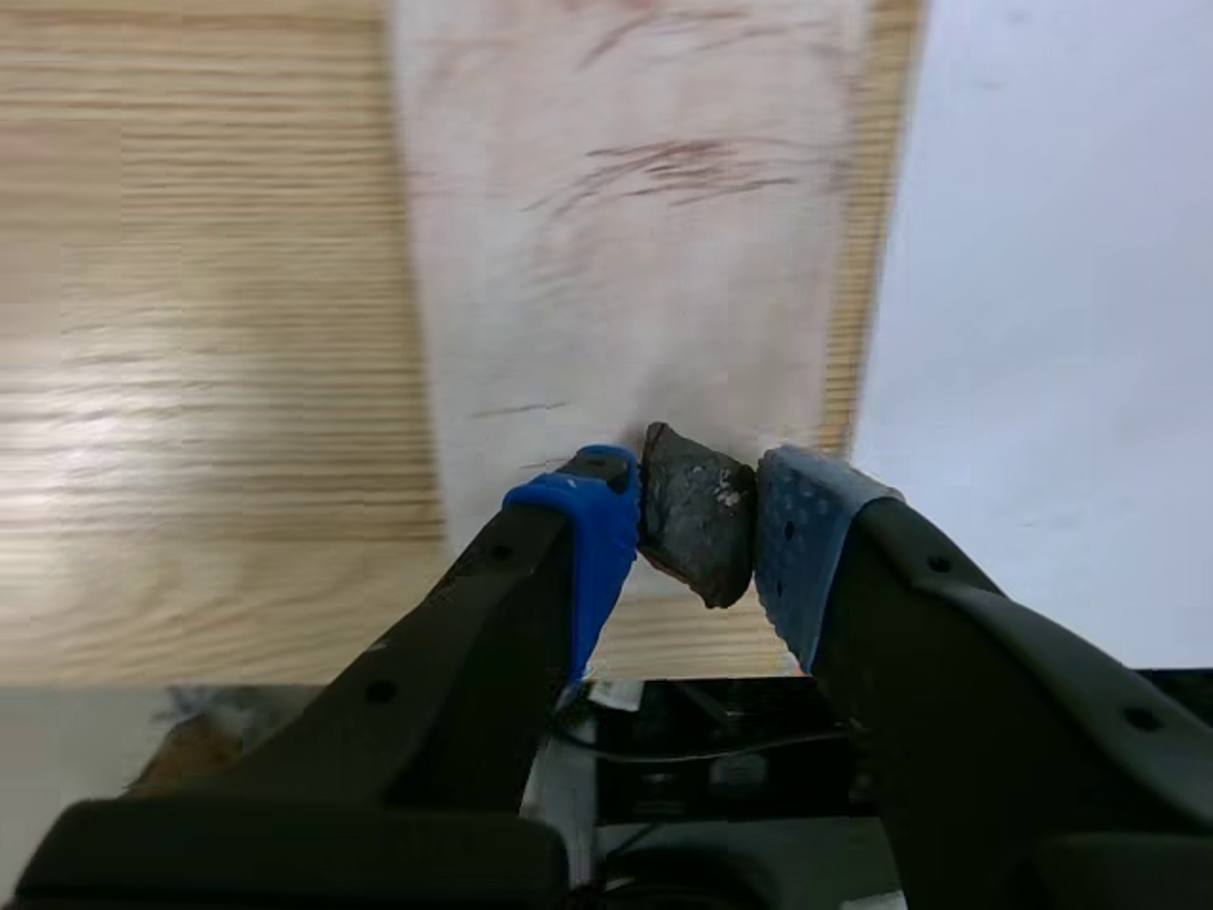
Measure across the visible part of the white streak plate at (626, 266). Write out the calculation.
True size ≈ 6.2 cm
Edge pixels: (416, 273), (838, 273)
Size in the image = 838 − 416 = 422 px
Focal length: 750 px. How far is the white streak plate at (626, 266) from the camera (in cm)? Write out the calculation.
Distance = focal length × true size ÷ size in the image = 750 × 6.2 ÷ 422 = 11.0 cm
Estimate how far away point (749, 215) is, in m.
0.105
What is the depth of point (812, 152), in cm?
10.2
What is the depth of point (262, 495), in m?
0.136
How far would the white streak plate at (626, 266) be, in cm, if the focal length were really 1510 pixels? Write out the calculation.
Distance = focal length × true size ÷ size in the image = 1510 × 6.2 ÷ 422 = 22.2 cm
